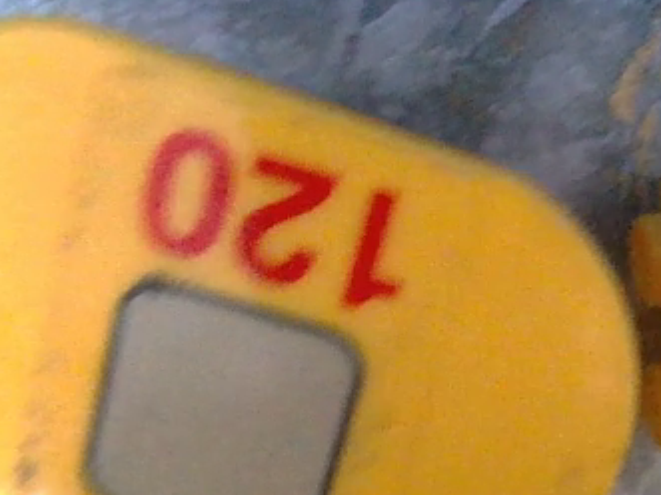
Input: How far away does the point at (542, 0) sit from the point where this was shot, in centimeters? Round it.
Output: 8 cm from the camera.
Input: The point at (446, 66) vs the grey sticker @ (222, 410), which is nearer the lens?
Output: The grey sticker @ (222, 410), by the look of it.
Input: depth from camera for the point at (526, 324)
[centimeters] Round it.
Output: Roughly 5 cm from the viewpoint.
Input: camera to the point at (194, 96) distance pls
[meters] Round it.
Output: It's about 0.06 m away.
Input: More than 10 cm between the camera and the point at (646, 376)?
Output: no
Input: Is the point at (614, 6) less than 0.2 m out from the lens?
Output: yes
